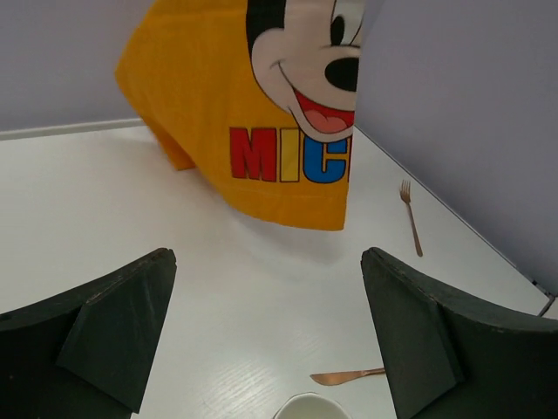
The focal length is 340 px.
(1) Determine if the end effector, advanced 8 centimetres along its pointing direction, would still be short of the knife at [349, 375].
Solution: no
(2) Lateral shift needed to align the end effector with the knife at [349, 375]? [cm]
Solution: Maybe 9.4 centimetres to the right.
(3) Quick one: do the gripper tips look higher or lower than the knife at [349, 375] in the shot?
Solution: In the shot, the gripper tips appear higher than the knife at [349, 375].
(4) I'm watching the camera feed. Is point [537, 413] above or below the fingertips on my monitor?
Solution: Point [537, 413] appears below the fingertips in the frame.
